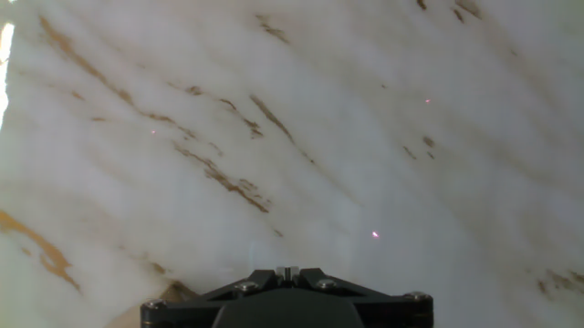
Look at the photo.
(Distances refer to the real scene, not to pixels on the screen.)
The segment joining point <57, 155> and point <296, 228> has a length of 18.4 cm.
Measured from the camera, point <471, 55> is 30.4 cm away.
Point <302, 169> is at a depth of 30.6 cm.
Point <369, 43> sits 30.3 cm from the camera.
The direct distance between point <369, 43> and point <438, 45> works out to 5.1 cm.
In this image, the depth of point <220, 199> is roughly 30.6 cm.
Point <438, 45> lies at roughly 30.3 cm from the camera.
